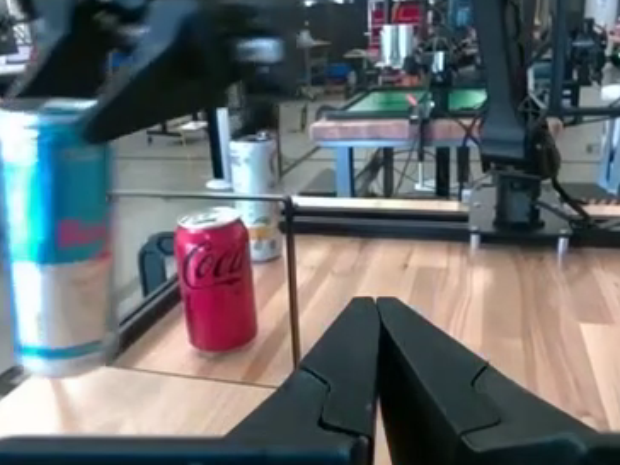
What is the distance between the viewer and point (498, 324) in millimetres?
523

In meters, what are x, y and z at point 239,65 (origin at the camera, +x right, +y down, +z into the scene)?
(-0.036, -0.085, 0.282)

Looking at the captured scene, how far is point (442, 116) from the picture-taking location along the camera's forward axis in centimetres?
173.0

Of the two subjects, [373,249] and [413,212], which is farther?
[413,212]

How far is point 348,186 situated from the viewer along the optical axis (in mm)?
1879

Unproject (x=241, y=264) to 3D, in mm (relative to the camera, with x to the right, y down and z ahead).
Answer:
(-60, 28, 488)

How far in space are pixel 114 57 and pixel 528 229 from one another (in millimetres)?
556

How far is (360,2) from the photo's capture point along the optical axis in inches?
171.58

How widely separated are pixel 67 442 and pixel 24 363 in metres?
0.28

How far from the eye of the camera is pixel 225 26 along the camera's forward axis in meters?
0.27

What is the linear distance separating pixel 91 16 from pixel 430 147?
5.012 ft

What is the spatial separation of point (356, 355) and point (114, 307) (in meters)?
0.24

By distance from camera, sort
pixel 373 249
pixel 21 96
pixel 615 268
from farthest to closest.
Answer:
pixel 373 249
pixel 615 268
pixel 21 96

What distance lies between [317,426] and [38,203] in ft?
0.74

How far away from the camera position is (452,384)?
69 millimetres

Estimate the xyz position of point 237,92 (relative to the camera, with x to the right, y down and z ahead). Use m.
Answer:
(-0.038, -0.075, 0.296)

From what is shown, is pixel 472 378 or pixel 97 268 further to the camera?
pixel 97 268

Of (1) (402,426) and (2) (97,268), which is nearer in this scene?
(1) (402,426)

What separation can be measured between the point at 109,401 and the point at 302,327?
212 mm

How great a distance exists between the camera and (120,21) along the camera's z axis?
30.8 cm

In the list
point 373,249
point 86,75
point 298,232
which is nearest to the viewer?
point 86,75

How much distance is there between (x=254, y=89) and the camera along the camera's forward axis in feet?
0.94

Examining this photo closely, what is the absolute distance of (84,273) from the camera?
26.5 centimetres
